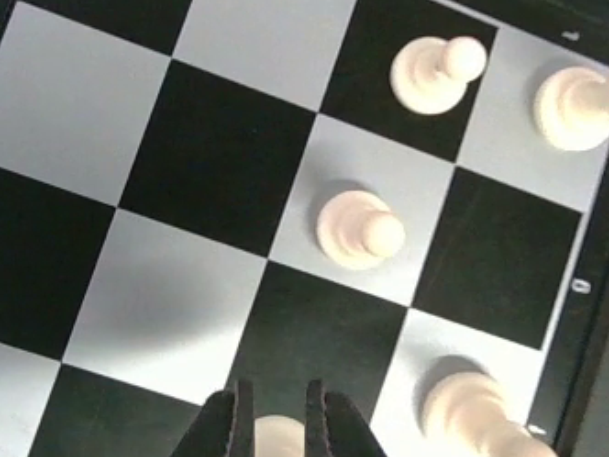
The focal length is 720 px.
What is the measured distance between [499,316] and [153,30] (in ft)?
0.306

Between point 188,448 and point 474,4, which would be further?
point 474,4

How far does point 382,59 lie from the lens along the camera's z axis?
0.149 m

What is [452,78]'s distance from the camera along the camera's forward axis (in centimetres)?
13.1

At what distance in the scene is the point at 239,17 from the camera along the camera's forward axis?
0.468 ft

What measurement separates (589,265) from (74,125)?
0.113 meters

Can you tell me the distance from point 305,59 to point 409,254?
1.80 inches

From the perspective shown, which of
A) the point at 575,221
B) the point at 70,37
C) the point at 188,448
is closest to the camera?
the point at 188,448

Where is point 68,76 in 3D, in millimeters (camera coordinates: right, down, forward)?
(-46, -30, 137)

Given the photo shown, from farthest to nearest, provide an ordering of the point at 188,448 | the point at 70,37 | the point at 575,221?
the point at 575,221 → the point at 70,37 → the point at 188,448

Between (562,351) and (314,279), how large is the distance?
57mm

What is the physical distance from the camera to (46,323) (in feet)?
0.451

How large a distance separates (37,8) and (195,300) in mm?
65

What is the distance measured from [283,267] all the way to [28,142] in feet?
0.182

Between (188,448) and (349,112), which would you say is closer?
(188,448)

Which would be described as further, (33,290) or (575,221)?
(575,221)

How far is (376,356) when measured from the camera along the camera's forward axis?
15.1 cm

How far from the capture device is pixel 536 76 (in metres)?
0.156

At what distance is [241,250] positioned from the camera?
144mm

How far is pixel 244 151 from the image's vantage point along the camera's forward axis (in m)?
0.144

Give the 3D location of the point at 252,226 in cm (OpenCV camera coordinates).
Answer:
(-1.1, 0.0, 14.5)

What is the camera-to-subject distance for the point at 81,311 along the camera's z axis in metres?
0.139

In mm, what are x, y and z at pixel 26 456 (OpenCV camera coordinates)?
(-53, 43, 138)
